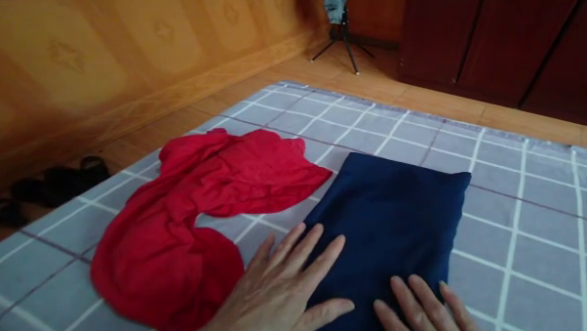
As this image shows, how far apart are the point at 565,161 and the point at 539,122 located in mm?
1273

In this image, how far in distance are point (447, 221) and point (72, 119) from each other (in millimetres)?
1667

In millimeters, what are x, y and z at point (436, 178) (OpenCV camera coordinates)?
(197, 30, 412)

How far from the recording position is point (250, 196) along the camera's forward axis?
1.512ft

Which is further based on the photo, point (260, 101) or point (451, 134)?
point (260, 101)

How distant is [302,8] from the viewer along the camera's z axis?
1806mm

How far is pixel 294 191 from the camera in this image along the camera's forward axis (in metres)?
0.47

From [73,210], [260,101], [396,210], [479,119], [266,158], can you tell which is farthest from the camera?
[479,119]

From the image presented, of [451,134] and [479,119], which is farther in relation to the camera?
[479,119]

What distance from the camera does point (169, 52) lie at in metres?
1.56

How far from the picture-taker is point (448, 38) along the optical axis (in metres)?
1.28

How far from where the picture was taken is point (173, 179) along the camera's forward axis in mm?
458

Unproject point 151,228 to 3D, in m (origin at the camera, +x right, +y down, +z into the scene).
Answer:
(-0.149, 0.085, 0.425)

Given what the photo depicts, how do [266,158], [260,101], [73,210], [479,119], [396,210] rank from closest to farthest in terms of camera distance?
1. [396,210]
2. [266,158]
3. [73,210]
4. [260,101]
5. [479,119]

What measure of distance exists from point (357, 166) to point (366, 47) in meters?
2.00

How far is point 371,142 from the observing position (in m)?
0.50

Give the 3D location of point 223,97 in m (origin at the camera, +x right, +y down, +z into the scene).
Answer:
(-0.412, -0.537, 1.895)

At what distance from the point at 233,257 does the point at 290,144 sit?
0.20 m

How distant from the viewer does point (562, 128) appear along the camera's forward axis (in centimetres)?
125.3

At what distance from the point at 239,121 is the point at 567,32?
1416 millimetres

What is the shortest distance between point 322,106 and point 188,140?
0.25m

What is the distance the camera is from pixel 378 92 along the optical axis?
172.9 cm

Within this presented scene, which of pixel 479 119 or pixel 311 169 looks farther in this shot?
pixel 479 119
